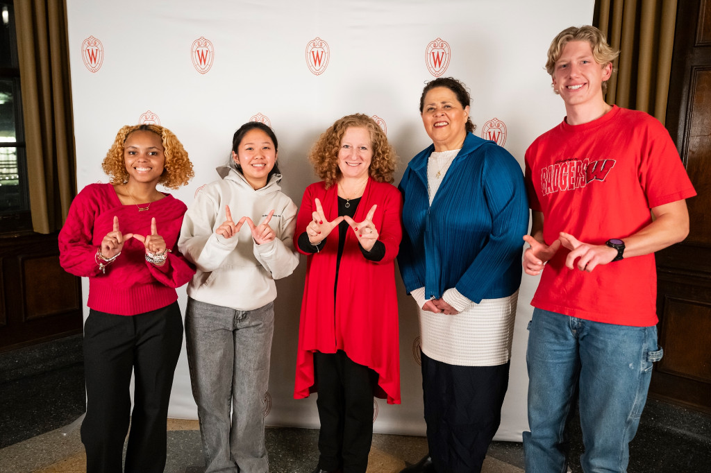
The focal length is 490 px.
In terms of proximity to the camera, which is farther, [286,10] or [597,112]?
[286,10]

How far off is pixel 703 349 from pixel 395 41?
82.6 inches

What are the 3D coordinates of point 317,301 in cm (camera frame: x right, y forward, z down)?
(-14, 182, 24)

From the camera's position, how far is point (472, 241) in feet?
5.47

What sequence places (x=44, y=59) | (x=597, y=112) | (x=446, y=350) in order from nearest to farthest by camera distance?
(x=597, y=112) → (x=446, y=350) → (x=44, y=59)

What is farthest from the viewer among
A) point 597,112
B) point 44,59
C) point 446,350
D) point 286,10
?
point 44,59

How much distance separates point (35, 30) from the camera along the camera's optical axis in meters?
2.80

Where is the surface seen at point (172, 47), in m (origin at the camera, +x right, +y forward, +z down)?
(-0.85, 2.27, -0.88)

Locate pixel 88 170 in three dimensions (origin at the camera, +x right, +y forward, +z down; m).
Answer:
(-1.28, 2.34, -0.31)

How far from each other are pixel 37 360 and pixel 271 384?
1.63m

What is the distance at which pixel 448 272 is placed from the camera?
1.71m

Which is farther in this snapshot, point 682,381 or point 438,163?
point 682,381

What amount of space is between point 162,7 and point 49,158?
125 centimetres

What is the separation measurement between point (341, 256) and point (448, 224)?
1.36 ft

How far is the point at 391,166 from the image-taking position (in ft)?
6.28

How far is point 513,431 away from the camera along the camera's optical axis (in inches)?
91.6

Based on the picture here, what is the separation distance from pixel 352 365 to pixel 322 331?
6.7 inches

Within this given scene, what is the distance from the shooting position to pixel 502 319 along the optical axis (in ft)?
5.58

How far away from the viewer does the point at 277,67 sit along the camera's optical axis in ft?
7.39

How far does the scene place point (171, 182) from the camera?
1789 millimetres

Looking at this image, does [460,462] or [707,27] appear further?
[707,27]

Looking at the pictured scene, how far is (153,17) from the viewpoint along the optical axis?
7.41 ft

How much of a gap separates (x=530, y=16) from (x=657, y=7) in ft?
2.38
